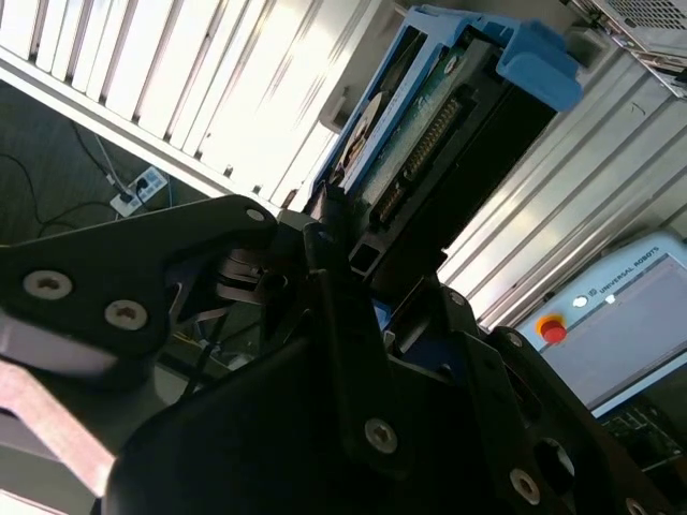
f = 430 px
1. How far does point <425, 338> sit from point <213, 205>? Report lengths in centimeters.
6.7
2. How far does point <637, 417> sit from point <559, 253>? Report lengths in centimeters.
165.4
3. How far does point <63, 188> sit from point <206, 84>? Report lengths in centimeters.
130.3
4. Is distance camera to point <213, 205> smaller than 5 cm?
no
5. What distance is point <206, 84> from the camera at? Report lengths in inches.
18.4
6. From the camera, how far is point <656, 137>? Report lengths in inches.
18.3
